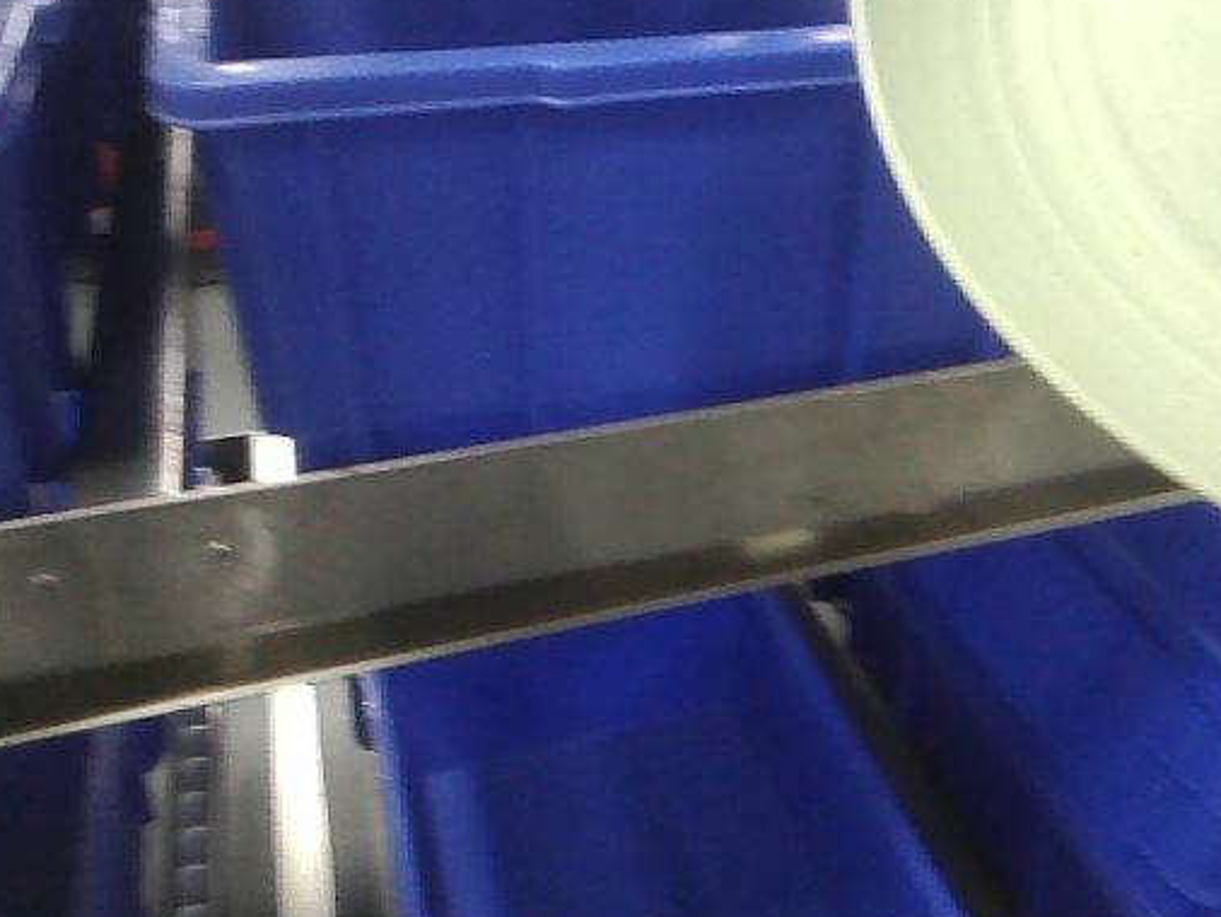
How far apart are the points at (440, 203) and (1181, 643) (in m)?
0.550
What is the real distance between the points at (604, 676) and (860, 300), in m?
0.592
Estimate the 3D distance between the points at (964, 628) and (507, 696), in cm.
36.8
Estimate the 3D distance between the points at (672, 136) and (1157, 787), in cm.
53.7
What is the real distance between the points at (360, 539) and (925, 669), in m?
0.624
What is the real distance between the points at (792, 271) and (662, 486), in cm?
10.3
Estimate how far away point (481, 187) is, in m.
0.411
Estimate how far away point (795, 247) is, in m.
0.469
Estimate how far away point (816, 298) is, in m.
0.485
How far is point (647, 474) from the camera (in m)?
0.483
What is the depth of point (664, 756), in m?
1.014
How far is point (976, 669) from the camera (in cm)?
88.0
